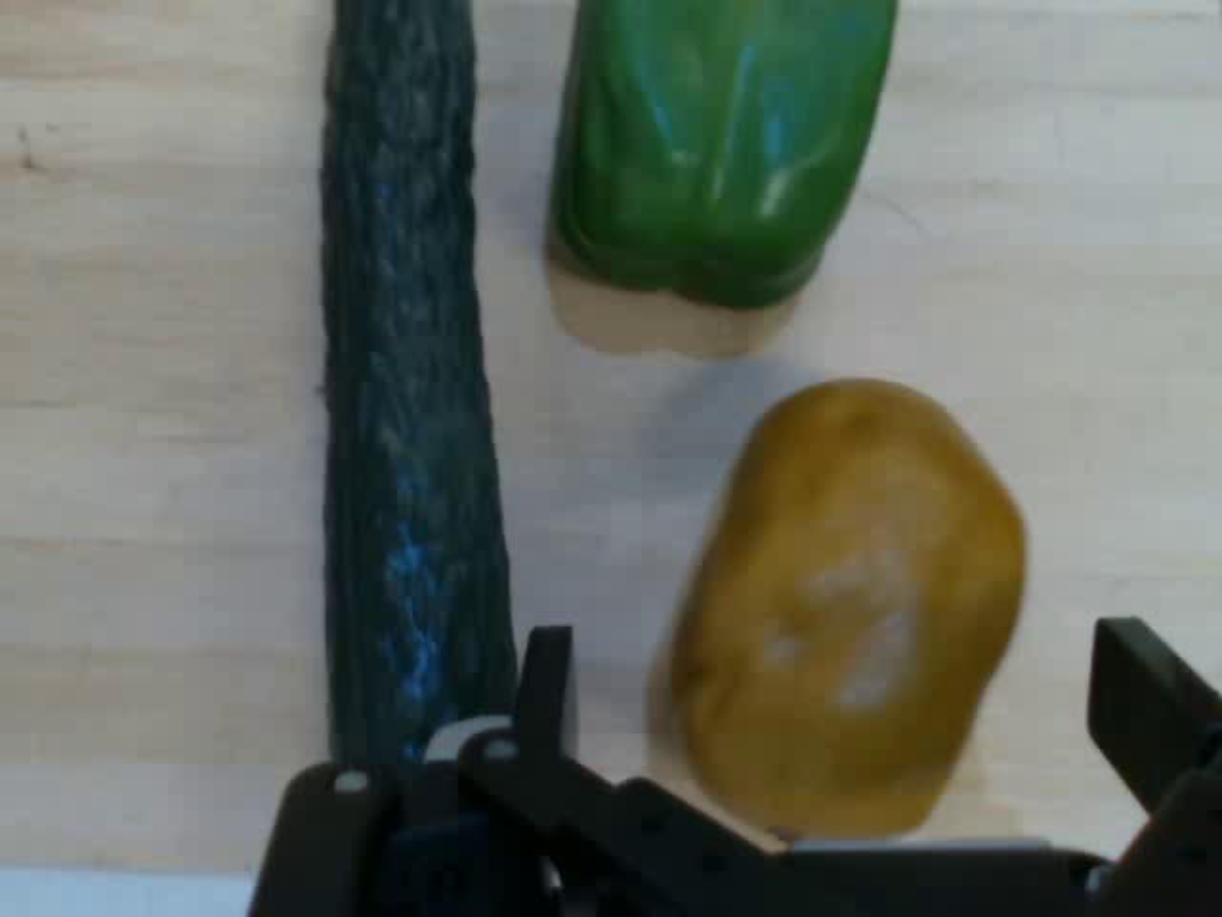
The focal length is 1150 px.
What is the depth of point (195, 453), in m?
0.274
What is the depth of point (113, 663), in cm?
26.3
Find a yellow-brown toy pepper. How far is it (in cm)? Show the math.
Position in the image: (850, 604)
Edges: (764, 829), (933, 399)
Size in the image = √((933 - 764)² + (829 - 399)²) = 462 px
Actual size ≈ 8.8 cm
Depth = focal length · actual size / size in the image = 1150 · 8.8 / 462 = 21.9 cm
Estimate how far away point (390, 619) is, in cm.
22.7
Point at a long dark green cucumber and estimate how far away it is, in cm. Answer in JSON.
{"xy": [407, 383], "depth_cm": 23.9}
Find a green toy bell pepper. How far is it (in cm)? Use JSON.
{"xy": [720, 144], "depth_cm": 22.9}
